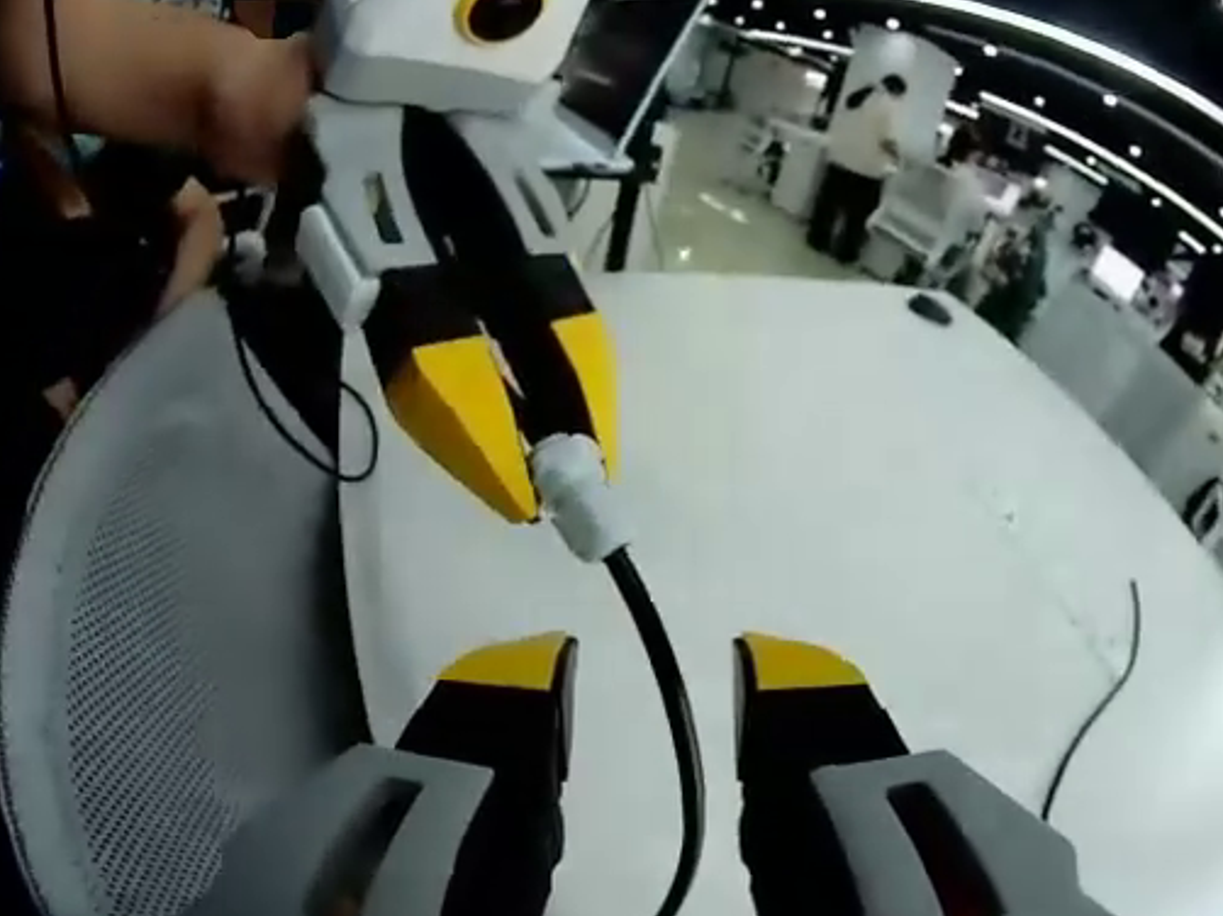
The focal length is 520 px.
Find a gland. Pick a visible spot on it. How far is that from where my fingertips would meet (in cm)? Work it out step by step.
Where the fingertips would meet: pixel (648, 623), depth ~ 12.5 cm
Gland: pixel (581, 495), depth ~ 11.7 cm
Ahead = object depth - fingertip depth = 11.7 - 12.5 = -0.8 cm
Right of the fingertips ~ -1.6 cm
Down from the fingertips ~ -3.7 cm
Distance = sqrt(ahead**2 + right**2 + down**2) = sqrt((-0.8)**2 + (-1.6)**2 + (-3.7)**2) = 4.1 cm
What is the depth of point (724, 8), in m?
4.627
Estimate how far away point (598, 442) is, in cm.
12.8
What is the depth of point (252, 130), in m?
0.111
